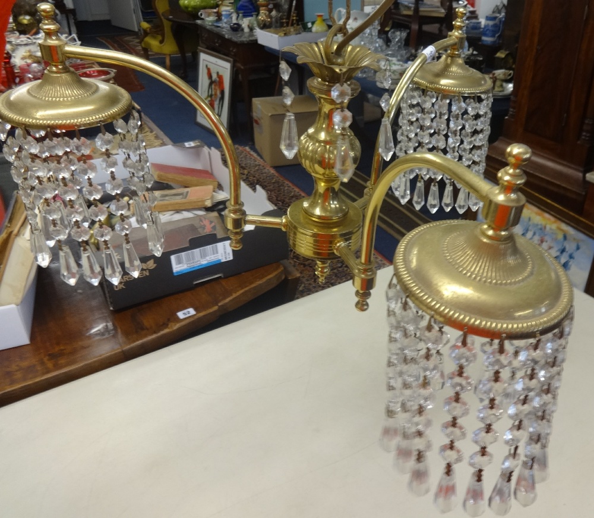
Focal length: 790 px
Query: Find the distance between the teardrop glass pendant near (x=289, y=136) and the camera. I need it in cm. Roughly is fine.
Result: approx. 94 cm
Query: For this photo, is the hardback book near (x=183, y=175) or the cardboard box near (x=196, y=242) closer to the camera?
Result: the cardboard box
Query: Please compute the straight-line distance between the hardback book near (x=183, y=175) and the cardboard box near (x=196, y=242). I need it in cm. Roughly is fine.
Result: approx. 44 cm
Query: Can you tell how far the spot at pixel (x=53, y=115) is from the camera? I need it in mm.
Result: approx. 841 mm
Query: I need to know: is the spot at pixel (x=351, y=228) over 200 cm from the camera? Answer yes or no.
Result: no
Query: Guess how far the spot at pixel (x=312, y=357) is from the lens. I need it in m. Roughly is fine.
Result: approx. 1.17 m
